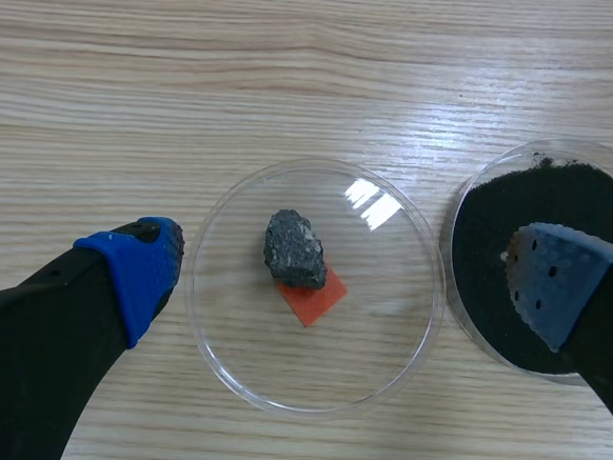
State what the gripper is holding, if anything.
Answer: The gripper doesn't appear to be holding anything.
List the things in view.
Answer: Dark grey rock, orange-red square, two clear dishes, black powder, gripper fingers, wooden table
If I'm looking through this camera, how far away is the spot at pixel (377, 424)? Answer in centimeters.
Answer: 15.3cm
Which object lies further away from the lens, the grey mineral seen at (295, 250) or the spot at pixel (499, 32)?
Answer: the spot at pixel (499, 32)
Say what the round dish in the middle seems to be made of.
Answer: It seems to be made of clear plastic or glass.
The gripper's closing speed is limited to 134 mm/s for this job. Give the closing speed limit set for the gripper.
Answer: 134 mm/s
